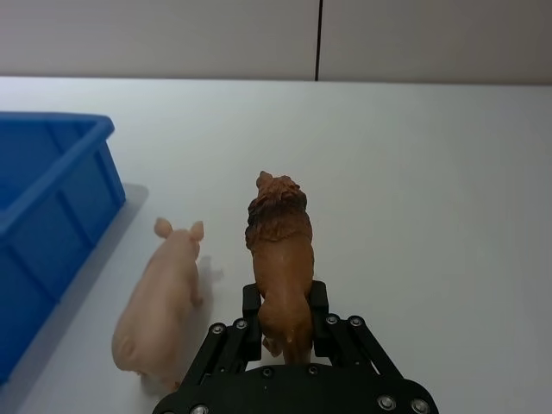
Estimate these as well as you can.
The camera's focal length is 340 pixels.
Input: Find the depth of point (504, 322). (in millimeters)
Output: About 202 millimeters.
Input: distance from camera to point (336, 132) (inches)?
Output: Approximately 14.5 inches.
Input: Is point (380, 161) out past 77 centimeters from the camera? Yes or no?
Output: No
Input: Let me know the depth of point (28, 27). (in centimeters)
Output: Maybe 45.9 centimeters.
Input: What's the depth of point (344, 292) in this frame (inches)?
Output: About 8.6 inches from the camera.
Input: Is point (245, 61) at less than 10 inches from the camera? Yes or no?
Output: No
